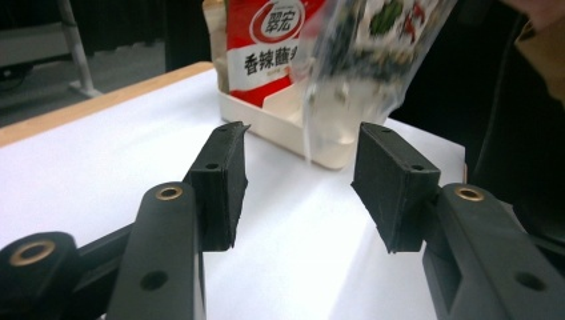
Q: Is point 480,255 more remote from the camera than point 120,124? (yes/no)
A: no
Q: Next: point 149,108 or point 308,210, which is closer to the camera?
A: point 308,210
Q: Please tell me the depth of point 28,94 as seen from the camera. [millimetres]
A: about 1618 mm
